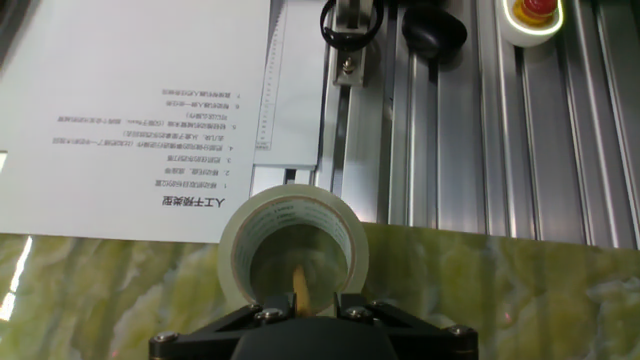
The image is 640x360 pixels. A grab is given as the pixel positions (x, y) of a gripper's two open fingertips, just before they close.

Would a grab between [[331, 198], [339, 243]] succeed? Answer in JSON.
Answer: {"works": false, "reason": "finger_hits_object"}

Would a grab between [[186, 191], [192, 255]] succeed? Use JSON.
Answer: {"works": false, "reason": "misses"}

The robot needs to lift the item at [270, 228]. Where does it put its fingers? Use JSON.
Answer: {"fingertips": [[280, 178], [287, 241]]}

